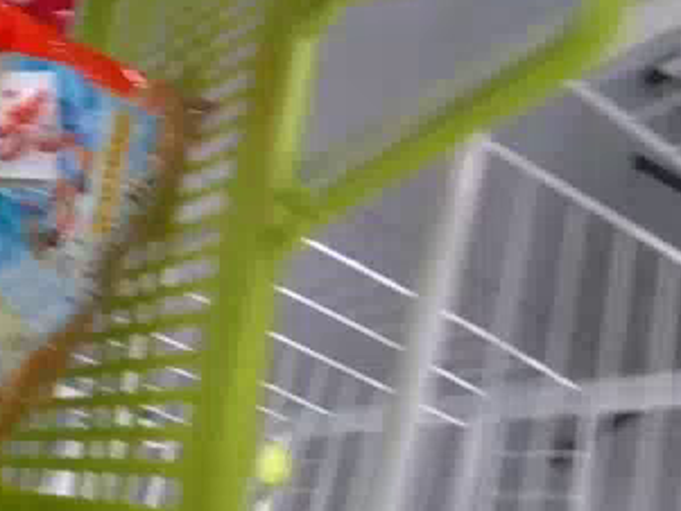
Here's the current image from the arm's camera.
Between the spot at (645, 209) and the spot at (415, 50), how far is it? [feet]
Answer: 2.1 ft
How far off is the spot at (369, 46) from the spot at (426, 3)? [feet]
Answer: 0.6 ft
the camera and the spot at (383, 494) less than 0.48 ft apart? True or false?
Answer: false
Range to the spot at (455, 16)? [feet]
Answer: 5.8 ft
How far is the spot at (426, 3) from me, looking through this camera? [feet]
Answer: 5.7 ft
